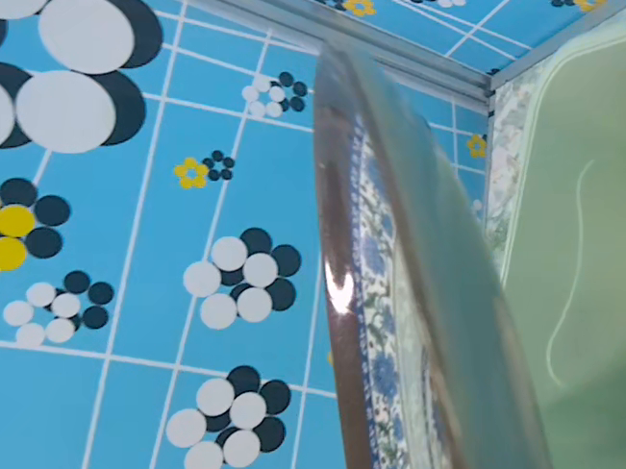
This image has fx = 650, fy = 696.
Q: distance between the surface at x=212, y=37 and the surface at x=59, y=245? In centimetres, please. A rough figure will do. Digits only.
25
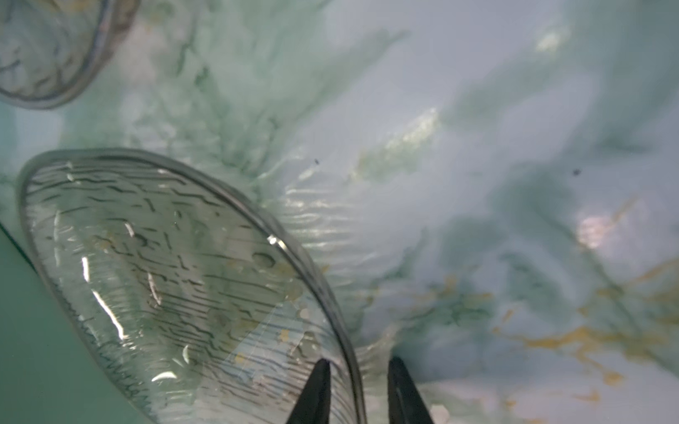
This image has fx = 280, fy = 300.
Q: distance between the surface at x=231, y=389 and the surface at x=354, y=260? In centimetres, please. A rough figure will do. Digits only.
10
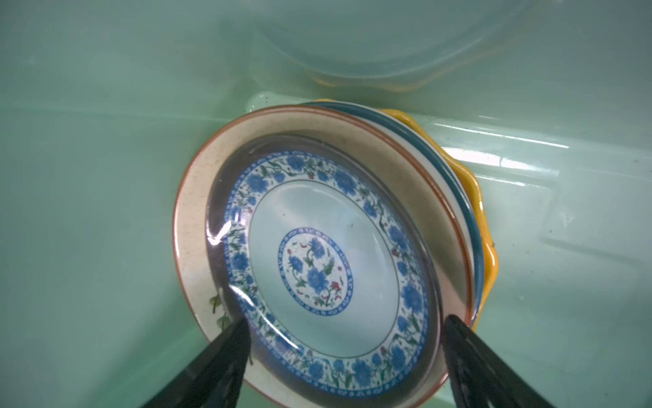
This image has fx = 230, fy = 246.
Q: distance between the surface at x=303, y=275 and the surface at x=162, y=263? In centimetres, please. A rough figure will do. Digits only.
9
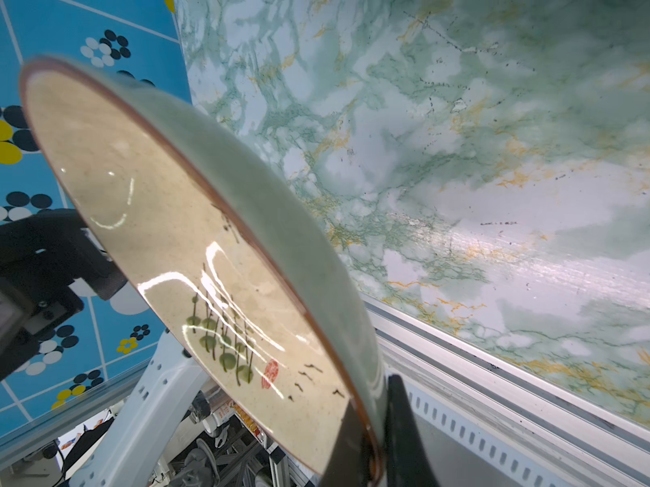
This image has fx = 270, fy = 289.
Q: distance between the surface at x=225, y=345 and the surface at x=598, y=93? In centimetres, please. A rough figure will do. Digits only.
27
